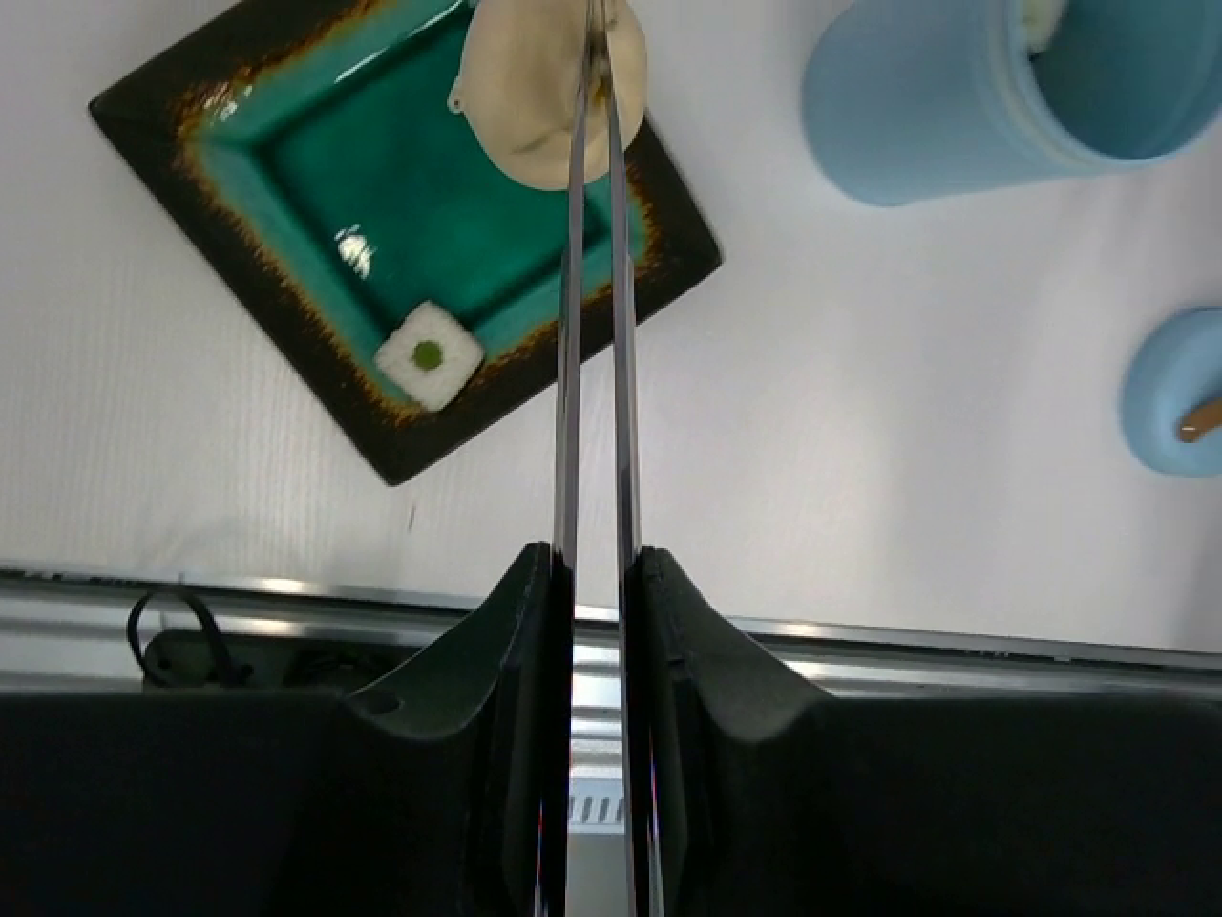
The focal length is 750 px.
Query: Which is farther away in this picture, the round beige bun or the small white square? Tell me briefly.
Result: The small white square.
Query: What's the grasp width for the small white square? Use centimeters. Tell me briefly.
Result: 3.9 cm
